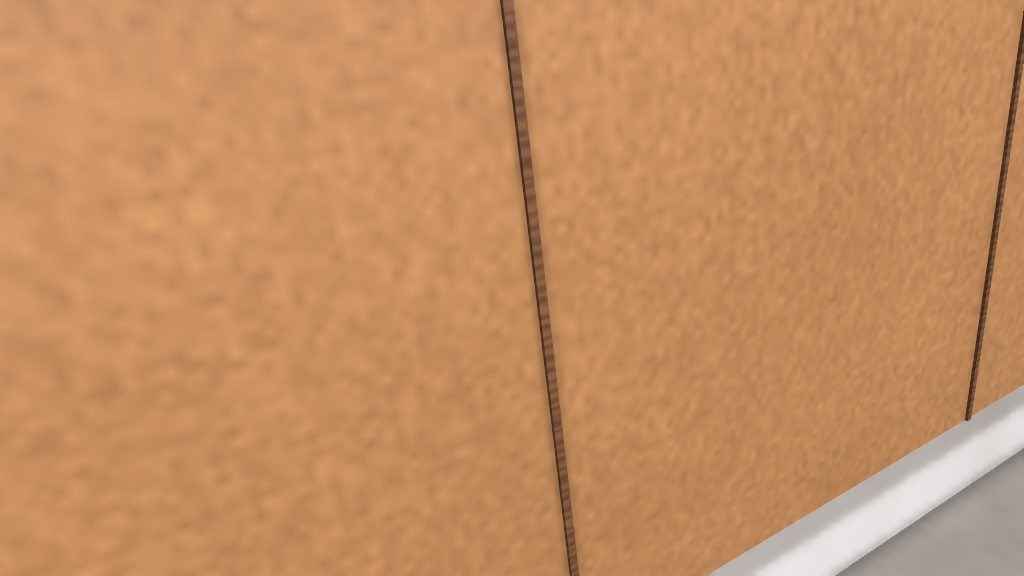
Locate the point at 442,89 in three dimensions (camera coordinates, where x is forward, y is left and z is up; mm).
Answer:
(525, 58, 165)

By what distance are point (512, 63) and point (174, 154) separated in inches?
10.86

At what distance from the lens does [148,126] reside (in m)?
0.43

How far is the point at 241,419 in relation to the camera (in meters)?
0.52

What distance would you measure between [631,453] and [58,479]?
55.1 centimetres

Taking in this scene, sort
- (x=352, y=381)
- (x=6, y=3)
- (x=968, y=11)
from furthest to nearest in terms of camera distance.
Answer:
(x=968, y=11)
(x=352, y=381)
(x=6, y=3)

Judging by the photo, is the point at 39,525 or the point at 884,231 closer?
the point at 39,525

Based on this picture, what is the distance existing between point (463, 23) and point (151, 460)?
0.43m

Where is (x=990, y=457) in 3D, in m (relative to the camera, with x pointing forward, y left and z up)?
(1.538, -1.164, -0.412)

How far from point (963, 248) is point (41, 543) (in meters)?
1.19

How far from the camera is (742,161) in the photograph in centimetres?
70.6

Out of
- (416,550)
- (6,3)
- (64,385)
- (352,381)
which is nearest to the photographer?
(6,3)

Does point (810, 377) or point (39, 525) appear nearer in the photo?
point (39, 525)

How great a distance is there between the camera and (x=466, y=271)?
0.58 m

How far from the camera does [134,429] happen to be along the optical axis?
18.90 inches

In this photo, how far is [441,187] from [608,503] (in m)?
0.43

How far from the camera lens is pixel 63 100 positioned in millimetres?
409

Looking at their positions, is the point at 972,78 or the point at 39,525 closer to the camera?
the point at 39,525

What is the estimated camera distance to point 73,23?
1.319 feet

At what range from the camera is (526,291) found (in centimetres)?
61.5

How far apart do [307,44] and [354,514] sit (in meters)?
0.41

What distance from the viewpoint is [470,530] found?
0.66 meters

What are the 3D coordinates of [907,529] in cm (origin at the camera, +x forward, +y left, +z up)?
(141.7, -88.7, -54.1)
